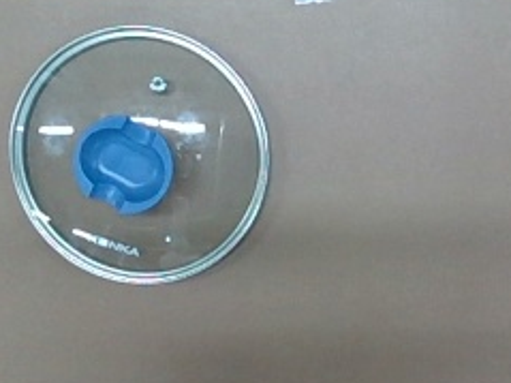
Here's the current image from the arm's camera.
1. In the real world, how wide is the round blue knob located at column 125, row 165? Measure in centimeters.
6.1 cm
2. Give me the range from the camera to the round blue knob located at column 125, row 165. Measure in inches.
19.7 in
